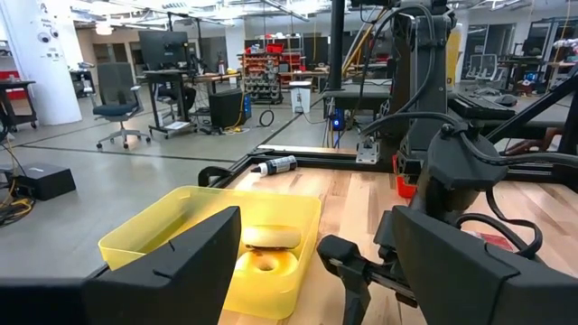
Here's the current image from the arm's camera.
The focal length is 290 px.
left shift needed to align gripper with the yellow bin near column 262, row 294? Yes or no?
Yes.

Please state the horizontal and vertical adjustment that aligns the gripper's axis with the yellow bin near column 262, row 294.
Left 4.2 centimetres, then down 18.1 centimetres.

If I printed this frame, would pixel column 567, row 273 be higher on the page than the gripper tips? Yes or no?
No.

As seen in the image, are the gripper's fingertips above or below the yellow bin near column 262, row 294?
Above.

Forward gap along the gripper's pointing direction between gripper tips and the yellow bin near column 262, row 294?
Approx. 14.9 centimetres.

